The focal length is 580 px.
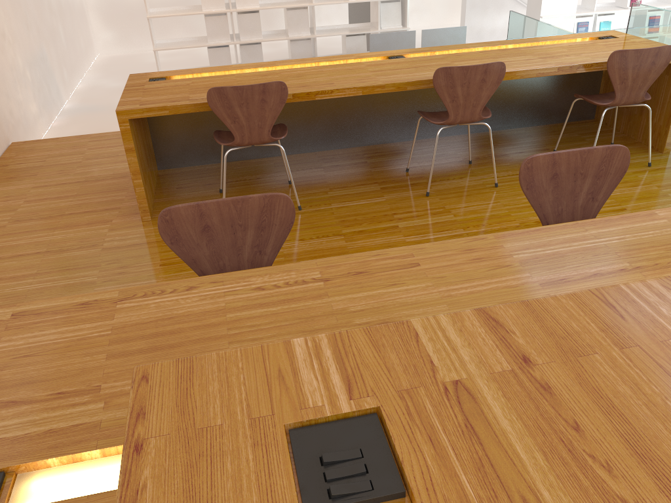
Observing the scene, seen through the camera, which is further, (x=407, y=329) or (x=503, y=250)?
(x=503, y=250)

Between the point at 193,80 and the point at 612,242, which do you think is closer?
the point at 612,242

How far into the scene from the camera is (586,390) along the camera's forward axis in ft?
1.84

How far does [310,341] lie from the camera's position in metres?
0.64

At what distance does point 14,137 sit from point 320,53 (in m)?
5.22

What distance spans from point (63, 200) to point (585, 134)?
337 cm

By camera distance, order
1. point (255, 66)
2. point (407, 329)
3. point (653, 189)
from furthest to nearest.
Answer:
1. point (255, 66)
2. point (653, 189)
3. point (407, 329)

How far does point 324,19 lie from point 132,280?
29.3ft

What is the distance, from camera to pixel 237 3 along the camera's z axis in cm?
624

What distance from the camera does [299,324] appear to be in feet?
4.22

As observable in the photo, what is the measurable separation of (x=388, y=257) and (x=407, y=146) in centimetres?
251

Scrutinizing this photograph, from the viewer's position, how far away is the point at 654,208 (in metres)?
2.98

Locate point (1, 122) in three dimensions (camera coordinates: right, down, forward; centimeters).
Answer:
(-295, -114, 514)

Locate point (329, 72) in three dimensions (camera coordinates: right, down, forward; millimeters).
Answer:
(-31, -1006, 3262)

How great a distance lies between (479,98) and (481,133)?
1075 mm

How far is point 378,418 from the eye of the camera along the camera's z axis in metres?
0.55

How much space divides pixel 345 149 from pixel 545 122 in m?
1.47

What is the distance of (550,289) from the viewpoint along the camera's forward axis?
4.46 ft

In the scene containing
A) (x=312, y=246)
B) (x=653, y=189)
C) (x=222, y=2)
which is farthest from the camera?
(x=222, y=2)

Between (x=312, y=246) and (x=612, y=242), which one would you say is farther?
(x=312, y=246)

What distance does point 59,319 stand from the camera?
1340mm

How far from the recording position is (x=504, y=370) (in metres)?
0.59

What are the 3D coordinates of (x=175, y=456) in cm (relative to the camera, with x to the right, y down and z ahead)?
(-14, 18, 51)
